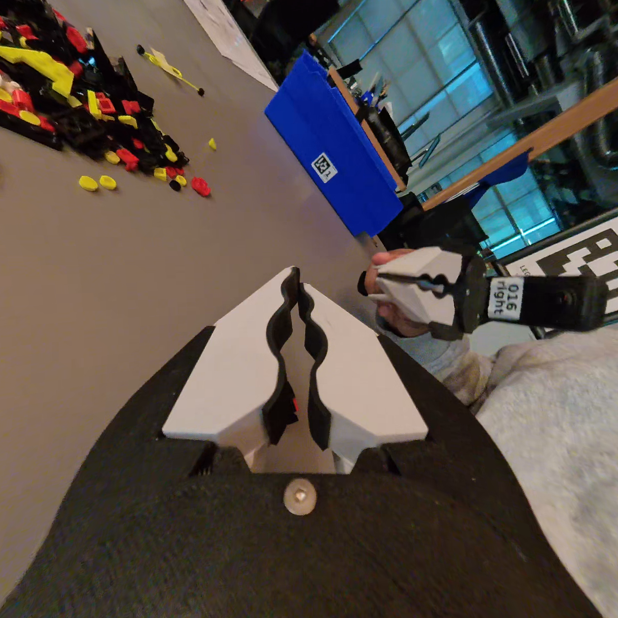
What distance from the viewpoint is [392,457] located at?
0.061m

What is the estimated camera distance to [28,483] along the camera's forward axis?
0.297 ft

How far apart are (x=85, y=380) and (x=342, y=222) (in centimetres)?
48.7

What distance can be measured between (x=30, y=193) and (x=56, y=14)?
0.167 meters

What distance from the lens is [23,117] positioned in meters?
0.138

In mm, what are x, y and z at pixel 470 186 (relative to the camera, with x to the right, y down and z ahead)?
(1388, -1060, 2408)

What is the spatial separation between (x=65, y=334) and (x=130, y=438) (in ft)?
0.275

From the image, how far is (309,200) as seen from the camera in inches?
17.38

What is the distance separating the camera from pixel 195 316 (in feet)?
0.563

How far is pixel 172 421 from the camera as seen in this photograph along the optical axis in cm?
6.7

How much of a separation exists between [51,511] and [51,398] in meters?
0.037

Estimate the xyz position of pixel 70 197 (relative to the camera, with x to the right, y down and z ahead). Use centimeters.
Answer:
(-12.4, -5.9, 14.3)

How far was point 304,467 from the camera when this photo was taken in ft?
0.608

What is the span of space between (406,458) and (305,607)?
32 millimetres

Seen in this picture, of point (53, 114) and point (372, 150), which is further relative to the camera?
point (372, 150)

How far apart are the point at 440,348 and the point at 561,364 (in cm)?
11.8

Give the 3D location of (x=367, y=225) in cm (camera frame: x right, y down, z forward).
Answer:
(10.8, -15.8, 52.2)

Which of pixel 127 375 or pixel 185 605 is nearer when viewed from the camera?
pixel 185 605

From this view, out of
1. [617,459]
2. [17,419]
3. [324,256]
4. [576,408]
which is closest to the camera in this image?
[17,419]

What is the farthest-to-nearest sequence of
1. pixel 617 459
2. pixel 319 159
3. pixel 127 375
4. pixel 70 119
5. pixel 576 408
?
pixel 319 159 → pixel 576 408 → pixel 617 459 → pixel 70 119 → pixel 127 375

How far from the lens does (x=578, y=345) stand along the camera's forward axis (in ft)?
1.050

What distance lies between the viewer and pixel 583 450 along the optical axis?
0.236 meters

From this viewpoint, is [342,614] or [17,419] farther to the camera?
[17,419]
